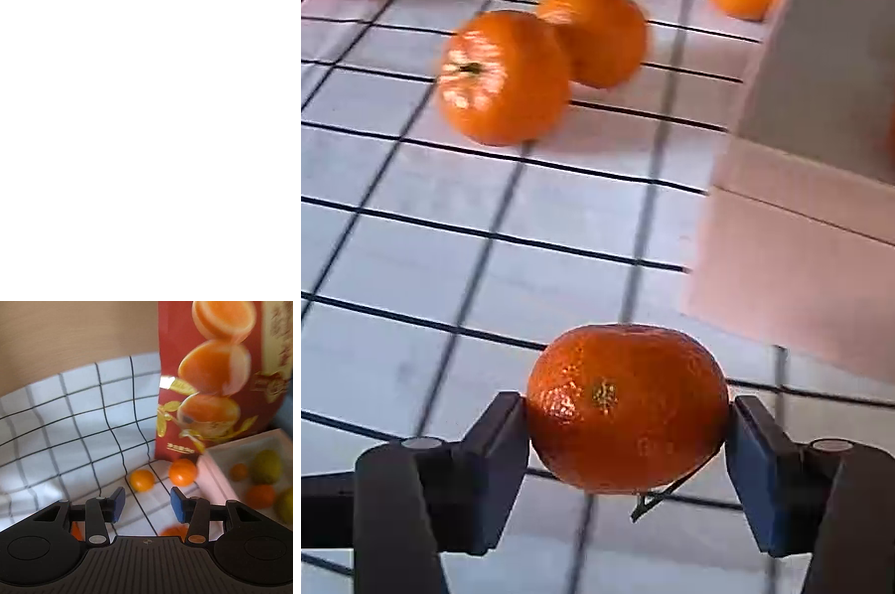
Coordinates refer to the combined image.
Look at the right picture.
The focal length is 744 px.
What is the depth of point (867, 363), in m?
0.21
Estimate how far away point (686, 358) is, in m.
0.13
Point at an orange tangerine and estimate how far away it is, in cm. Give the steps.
Location: (629, 408)
Edge pixels: (611, 495), (640, 325)
Span in the image = sqrt((640 - 611)^2 + (495 - 325)^2) = 172 px
Physical span: about 3.0 cm
Distance from the camera = focal length * physical span / span in the image = 744 * 3.0 / 172 = 13.0 cm
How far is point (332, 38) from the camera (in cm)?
30.9
